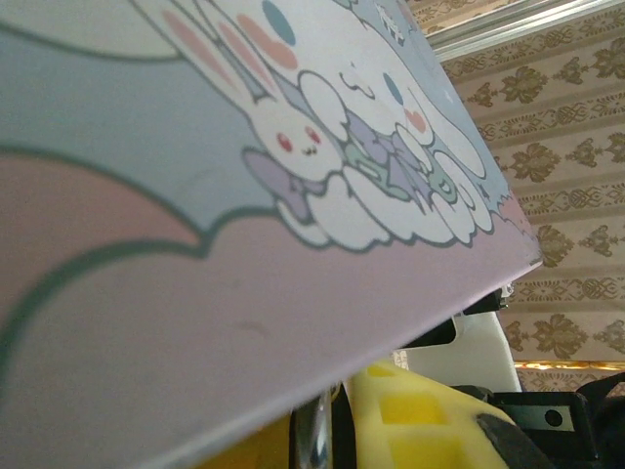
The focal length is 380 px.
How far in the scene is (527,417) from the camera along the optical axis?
0.15m

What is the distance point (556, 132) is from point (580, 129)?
0.03 meters

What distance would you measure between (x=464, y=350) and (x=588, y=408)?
1.94 inches

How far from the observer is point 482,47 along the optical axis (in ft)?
2.26

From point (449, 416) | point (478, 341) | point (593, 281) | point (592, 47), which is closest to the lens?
point (449, 416)

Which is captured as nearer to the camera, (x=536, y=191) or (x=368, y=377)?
(x=368, y=377)

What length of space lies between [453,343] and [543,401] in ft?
0.14

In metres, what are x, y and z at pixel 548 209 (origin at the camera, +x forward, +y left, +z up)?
(0.609, -0.375, 0.041)

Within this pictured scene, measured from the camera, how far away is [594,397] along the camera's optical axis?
0.628ft

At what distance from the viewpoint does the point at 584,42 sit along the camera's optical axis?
0.61 meters

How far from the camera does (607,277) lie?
55.8cm

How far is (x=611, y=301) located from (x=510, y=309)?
136 mm

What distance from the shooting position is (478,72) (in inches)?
27.41

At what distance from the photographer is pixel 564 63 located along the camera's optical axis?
24.61 inches

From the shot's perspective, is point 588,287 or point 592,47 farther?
point 592,47

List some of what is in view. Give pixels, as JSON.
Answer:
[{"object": "shackle", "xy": [317, 429]}]

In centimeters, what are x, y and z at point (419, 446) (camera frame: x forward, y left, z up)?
(5.9, -1.6, -3.3)

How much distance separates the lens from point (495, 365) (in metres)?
0.17
